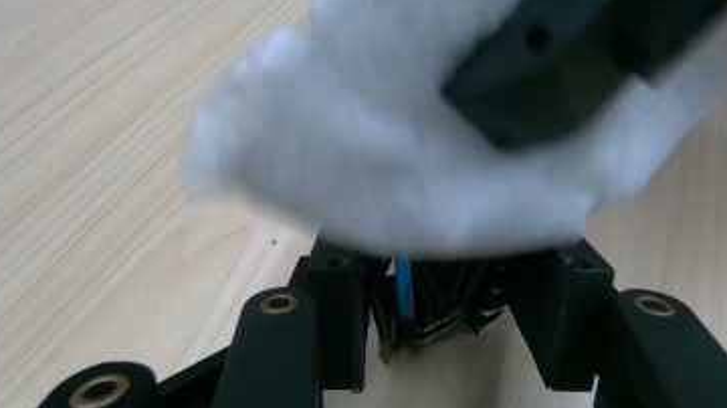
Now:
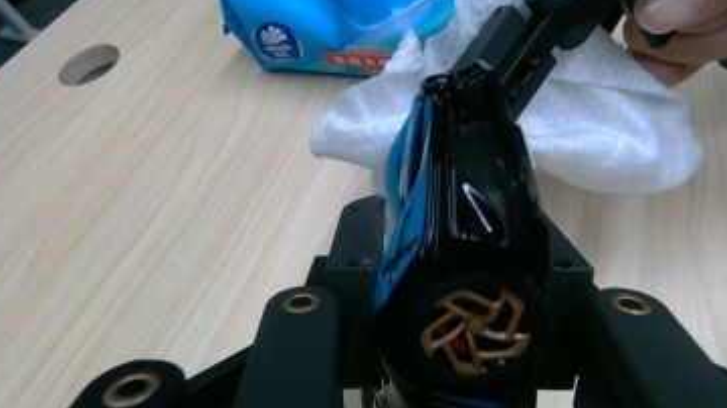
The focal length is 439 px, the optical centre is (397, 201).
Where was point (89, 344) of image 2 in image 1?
[69, 107]
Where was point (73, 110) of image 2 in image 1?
out of view
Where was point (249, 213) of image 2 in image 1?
[263, 17]
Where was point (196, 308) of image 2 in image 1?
[191, 86]
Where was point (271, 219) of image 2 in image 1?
[286, 23]
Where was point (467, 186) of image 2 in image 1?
moved
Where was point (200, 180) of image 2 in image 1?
out of view
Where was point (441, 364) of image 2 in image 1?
moved
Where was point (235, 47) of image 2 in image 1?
out of view
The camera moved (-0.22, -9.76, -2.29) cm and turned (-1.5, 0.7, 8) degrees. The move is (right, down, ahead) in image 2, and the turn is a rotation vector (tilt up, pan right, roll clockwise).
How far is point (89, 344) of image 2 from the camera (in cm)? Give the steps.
Match in image 1: (69, 107)
Lens distortion: small
Without the rotation = (69, 107) rotated by (1.5, -0.7, -8) degrees = (48, 142)
Disparity in y = 142 - 344 = -202 px
Pixels from centre = 142 - 201 = -59 px
Depth = (focal length · move down - pixels from centre · move ahead) / disparity = (439 · (-9.76) - (-59) · (-2.29)) / (-202) = (-4284.64 - 135.11) / (-202) = -4419.75 / (-202) = 21.9 cm
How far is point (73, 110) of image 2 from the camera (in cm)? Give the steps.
Match in image 1: out of view, so can't triangulate
Depth by eye ≈ 32.2 cm
